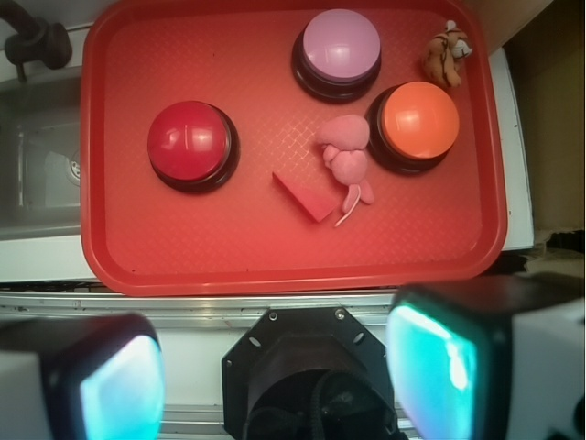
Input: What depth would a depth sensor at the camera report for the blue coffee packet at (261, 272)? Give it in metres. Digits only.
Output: no blue coffee packet visible
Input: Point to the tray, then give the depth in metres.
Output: (111, 247), 0.292 metres
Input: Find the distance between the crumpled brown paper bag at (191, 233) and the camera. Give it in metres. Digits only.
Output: not in view
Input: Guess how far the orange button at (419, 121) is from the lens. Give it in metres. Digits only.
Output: 0.262
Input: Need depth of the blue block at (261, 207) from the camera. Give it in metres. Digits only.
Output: no blue block in view
